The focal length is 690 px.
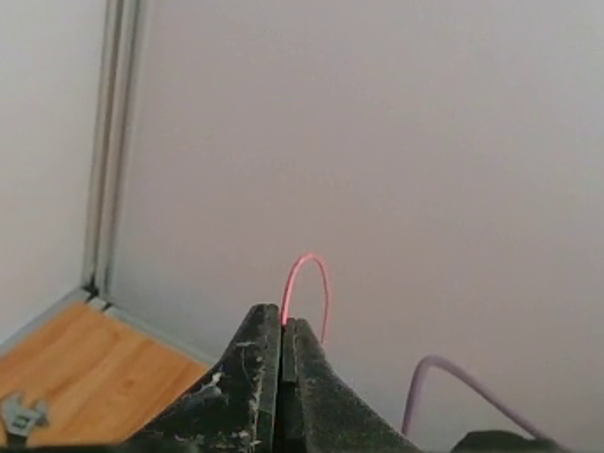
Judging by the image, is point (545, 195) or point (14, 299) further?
point (14, 299)

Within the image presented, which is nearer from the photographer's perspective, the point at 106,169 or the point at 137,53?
the point at 137,53

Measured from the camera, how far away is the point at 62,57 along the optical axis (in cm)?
77.0

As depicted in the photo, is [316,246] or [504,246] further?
[316,246]

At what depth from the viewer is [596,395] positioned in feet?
2.587

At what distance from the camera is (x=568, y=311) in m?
0.762

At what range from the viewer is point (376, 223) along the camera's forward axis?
0.813 metres

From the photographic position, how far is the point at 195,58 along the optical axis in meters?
0.822

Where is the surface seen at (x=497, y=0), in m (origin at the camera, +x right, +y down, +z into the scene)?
(0.188, -0.217, 0.668)

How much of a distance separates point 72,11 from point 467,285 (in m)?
0.542

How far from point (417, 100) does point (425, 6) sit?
9.7cm

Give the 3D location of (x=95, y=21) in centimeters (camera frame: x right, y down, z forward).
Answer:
(-24.3, -24.1, 80.4)

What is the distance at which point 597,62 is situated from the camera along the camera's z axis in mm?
654

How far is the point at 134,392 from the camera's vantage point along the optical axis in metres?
0.845

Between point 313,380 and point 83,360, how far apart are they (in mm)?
829

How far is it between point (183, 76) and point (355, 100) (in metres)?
0.222

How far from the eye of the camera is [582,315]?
0.757m
